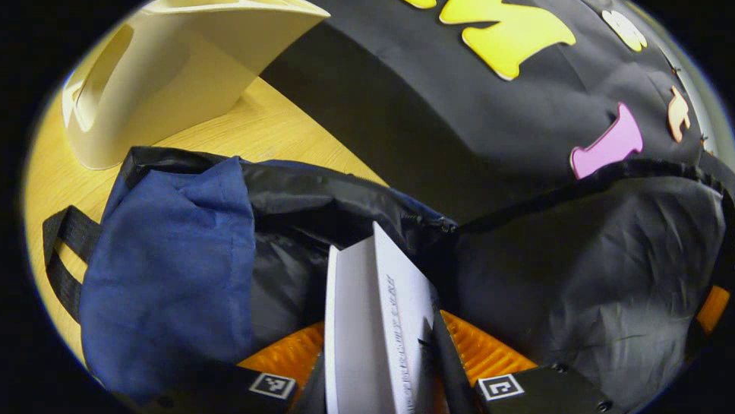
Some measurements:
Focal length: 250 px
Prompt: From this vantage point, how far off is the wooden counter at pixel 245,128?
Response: Roughly 10.3 inches

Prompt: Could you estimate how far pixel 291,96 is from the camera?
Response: Roughly 15.4 inches

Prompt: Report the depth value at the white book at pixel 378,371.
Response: Roughly 2.8 inches

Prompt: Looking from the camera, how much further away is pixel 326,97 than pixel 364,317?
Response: Roughly 11.5 inches

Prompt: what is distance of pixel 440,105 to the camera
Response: Roughly 14.2 inches

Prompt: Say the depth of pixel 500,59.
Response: Roughly 11.6 inches

